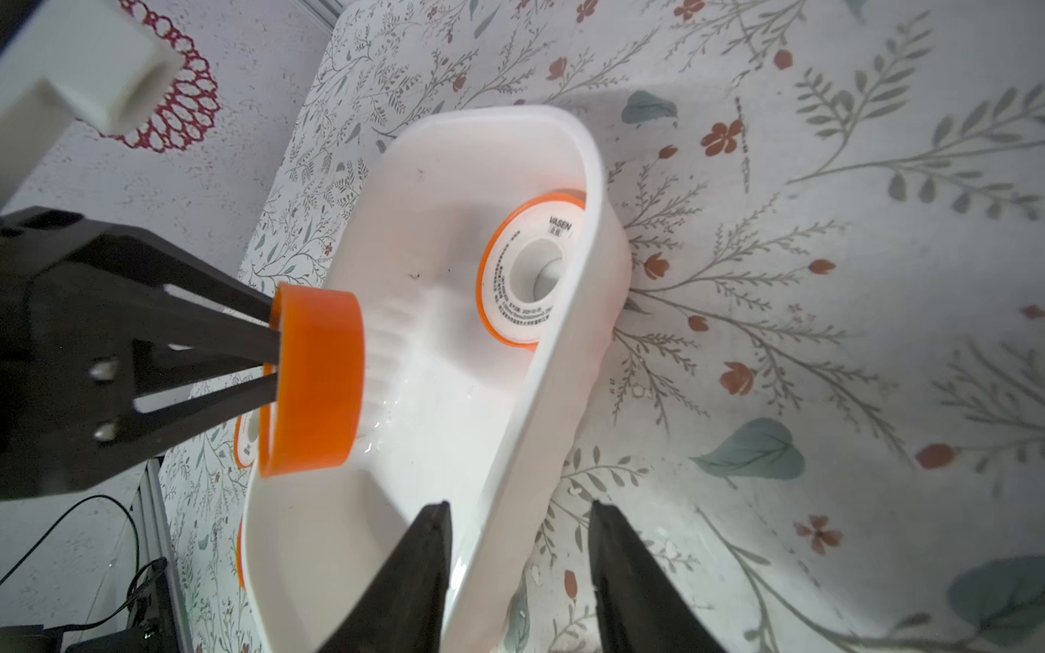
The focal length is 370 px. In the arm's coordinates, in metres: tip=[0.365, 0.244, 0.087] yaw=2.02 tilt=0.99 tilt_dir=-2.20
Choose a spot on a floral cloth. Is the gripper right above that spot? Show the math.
Floral cloth: pixel (811, 436)
Spot straight below the gripper: (624, 508)
Offset right in the image ~ 0.068 m
Offset up in the image ~ 0.023 m
Image right, in the arm's axes = (cos(yaw), sin(yaw)) = (cos(2.02), sin(2.02)) = (-0.434, 0.901)
Image up, in the arm's axes = (-sin(yaw), cos(yaw)) = (-0.901, -0.434)
Move = offset right * image right + offset up * image up = 0.068 * (-0.434, 0.901) + 0.023 * (-0.901, -0.434) = (-0.050, 0.051) m
Target = tip + move = (0.365, 0.244) + (-0.050, 0.051) = (0.315, 0.295) m
Length of the move = sqrt((-0.050)**2 + 0.051**2) = 0.071 m
Lined up (within 0.02 m)? 0.071 >= 0.02, so no
